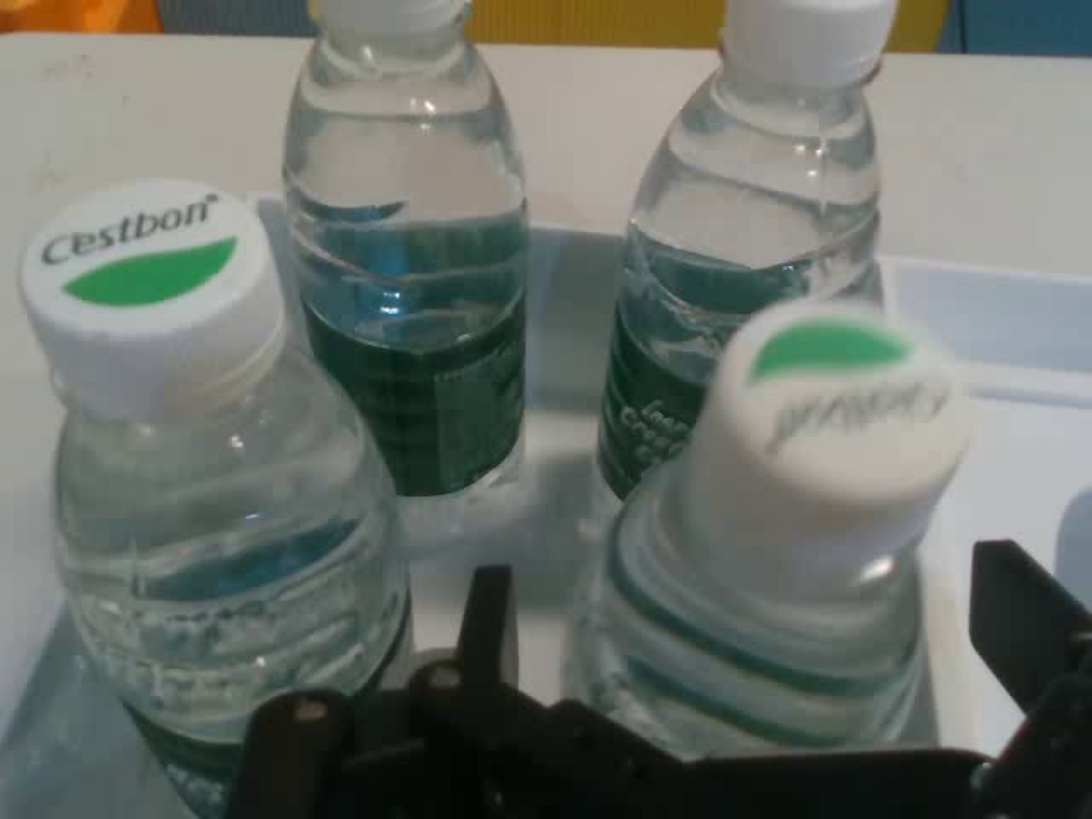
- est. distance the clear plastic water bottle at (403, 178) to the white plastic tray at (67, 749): 7.2 inches
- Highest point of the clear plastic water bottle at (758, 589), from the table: 6.9 inches
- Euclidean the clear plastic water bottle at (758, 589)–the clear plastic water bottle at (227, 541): 3.2 inches
